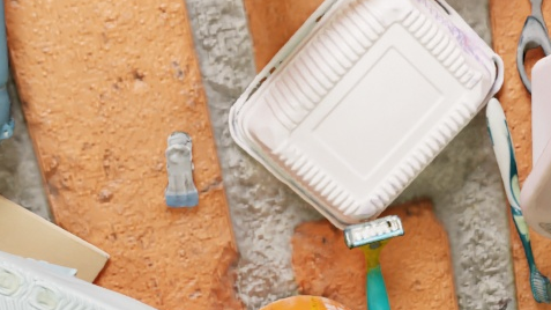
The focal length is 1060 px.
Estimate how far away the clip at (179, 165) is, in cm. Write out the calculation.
Endpoints: (182, 132), (181, 207)
Actual size ≈ 5.4 cm
Size in the image = √((182 - 181)² + (207 - 132)²) = 75 px
Distance from the camera = focal length · actual size / size in the image = 1060 · 5.4 / 75 = 76.3 cm
